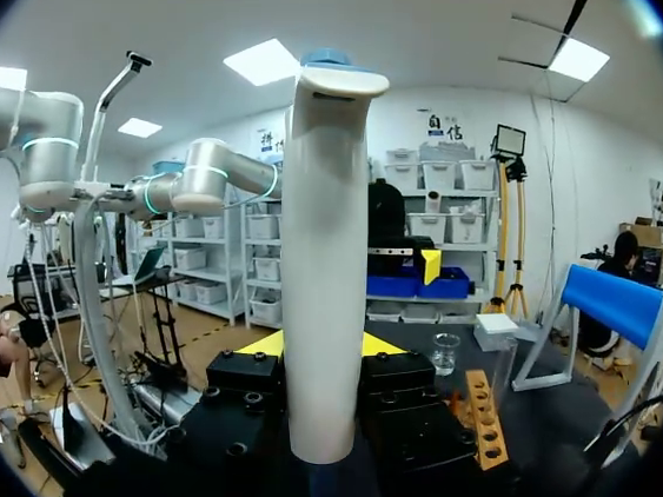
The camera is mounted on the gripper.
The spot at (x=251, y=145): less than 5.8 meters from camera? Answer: Yes
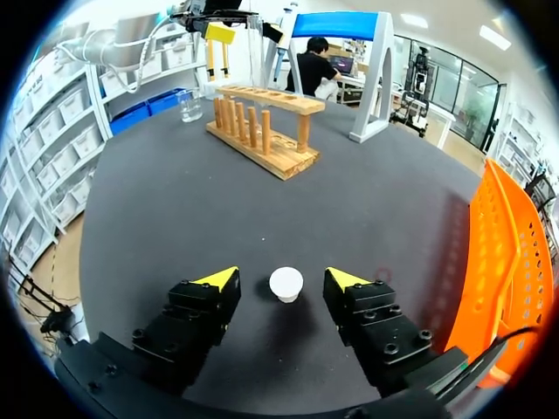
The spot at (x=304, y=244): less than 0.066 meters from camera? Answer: No
